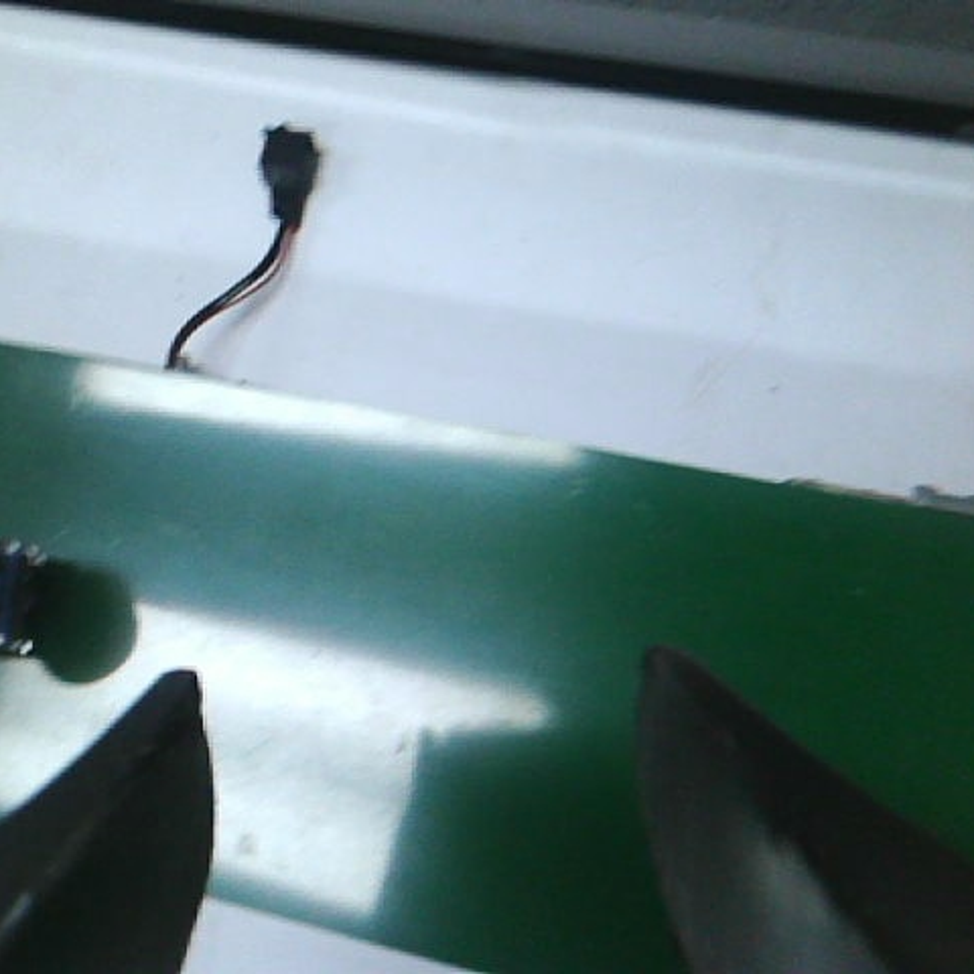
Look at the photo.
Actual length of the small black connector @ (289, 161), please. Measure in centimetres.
The real-world length of the small black connector @ (289, 161) comes to approximately 3.5 centimetres.

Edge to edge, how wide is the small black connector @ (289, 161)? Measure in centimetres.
The width across the small black connector @ (289, 161) works out to 2.1 centimetres.

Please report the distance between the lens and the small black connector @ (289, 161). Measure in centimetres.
In this image, the depth of the small black connector @ (289, 161) is roughly 39.0 centimetres.

